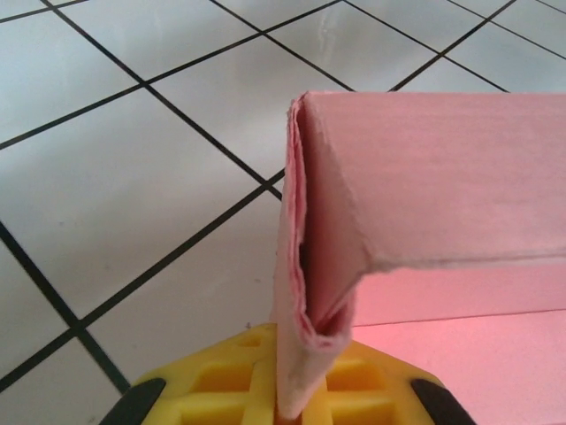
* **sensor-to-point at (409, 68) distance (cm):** 25.5
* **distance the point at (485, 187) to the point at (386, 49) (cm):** 25.3
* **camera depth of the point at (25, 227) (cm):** 14.4
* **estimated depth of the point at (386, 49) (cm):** 26.7
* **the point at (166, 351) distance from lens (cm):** 12.6
